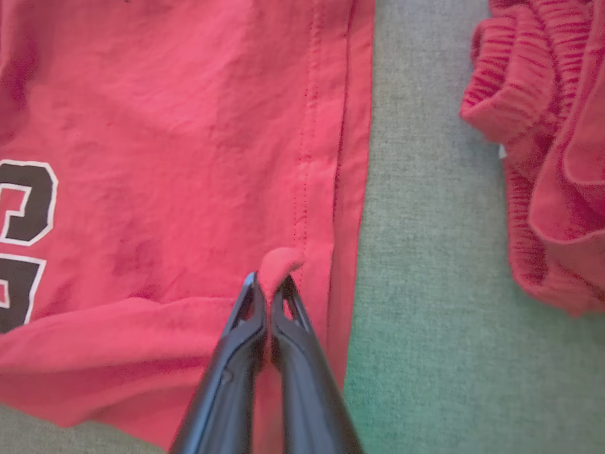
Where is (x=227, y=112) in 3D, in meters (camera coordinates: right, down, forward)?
(-0.035, -0.052, 0.146)

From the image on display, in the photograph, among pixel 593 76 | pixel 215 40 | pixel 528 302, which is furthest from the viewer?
pixel 215 40

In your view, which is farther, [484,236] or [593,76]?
[484,236]

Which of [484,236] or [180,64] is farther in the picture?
[180,64]

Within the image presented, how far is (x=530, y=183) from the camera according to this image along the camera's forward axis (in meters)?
0.13

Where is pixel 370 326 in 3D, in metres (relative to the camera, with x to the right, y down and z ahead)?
(0.029, 0.042, 0.134)

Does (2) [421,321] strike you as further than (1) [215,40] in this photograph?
No

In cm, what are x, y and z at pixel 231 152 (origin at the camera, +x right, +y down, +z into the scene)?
(-3.2, -3.4, 14.4)

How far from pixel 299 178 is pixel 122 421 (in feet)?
0.46

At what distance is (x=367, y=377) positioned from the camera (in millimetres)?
131

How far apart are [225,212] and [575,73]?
13.2cm

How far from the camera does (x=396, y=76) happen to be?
0.508ft

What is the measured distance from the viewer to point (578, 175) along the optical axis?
0.337 feet

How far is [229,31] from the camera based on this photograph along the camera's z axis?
0.503 feet

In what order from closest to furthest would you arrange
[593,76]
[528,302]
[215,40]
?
[593,76] → [528,302] → [215,40]

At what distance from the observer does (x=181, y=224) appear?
0.14 meters

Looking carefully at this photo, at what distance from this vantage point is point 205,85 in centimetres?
15.1

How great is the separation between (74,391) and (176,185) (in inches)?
4.15

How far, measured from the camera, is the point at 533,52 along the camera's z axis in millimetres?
121

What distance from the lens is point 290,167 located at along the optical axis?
14.4 cm

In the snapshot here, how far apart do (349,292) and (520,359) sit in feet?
0.23

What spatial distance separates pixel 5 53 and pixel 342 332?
0.753ft
